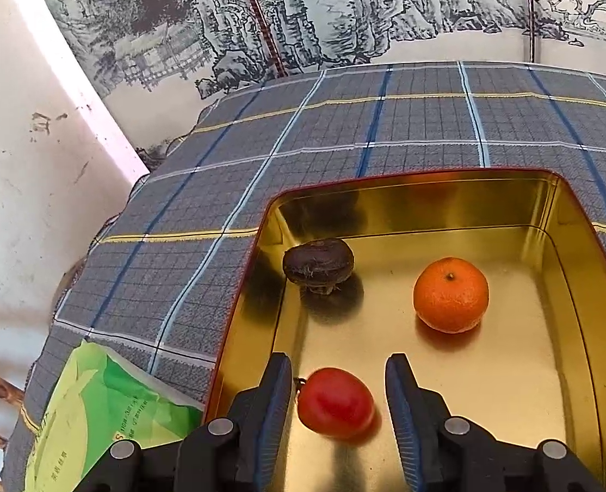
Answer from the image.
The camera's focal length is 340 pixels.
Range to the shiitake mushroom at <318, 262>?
The shiitake mushroom at <318, 262> sits about 7.0in away.
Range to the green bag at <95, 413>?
The green bag at <95, 413> sits about 5.0in away.
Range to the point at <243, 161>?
The point at <243, 161> sits about 13.9in away.
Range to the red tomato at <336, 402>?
The red tomato at <336, 402> sits about 5.0in away.
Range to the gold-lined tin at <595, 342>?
The gold-lined tin at <595, 342> sits about 4.3in away.
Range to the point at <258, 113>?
The point at <258, 113> sits about 17.5in away.
